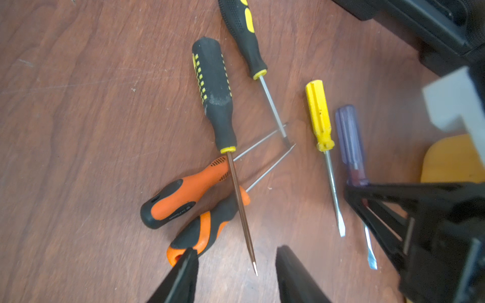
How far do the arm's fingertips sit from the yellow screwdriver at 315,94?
6.0 inches
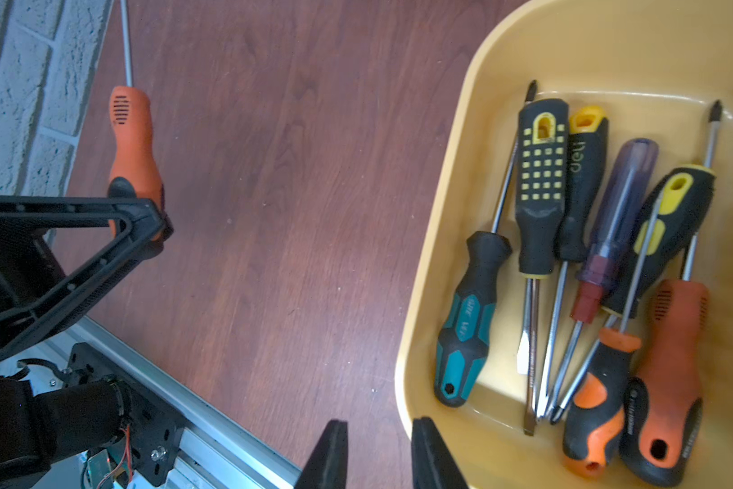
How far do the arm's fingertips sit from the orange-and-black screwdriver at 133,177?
7.5 inches
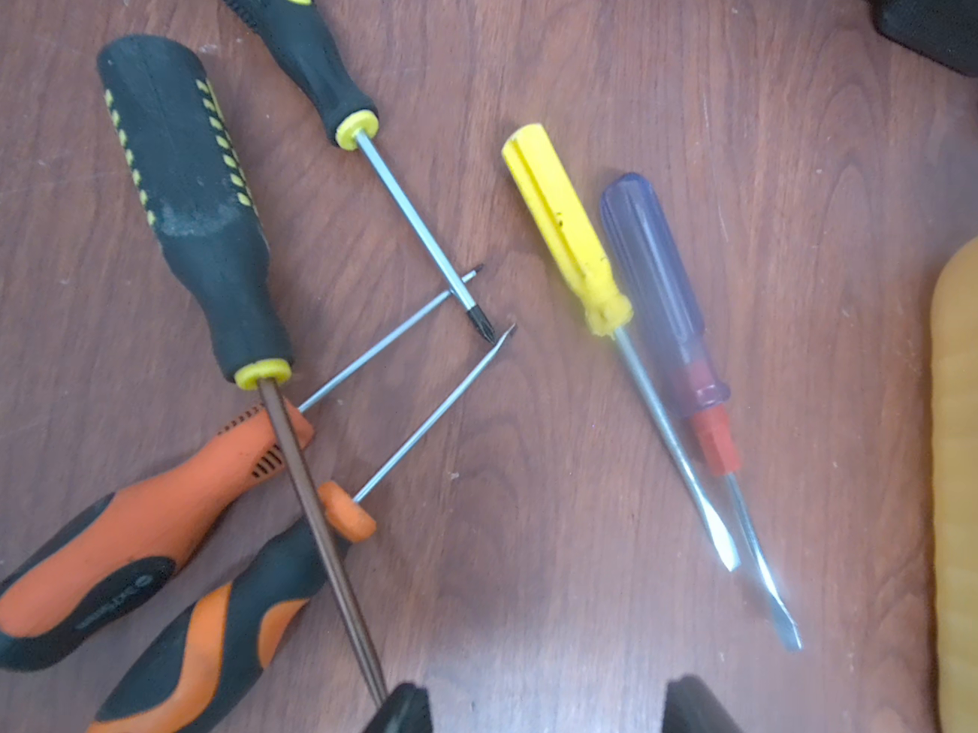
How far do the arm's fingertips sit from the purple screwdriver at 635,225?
5.4 inches
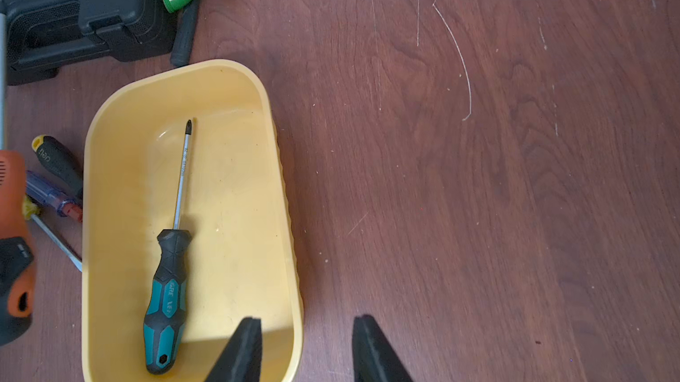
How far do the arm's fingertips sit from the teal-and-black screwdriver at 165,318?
8.1 inches
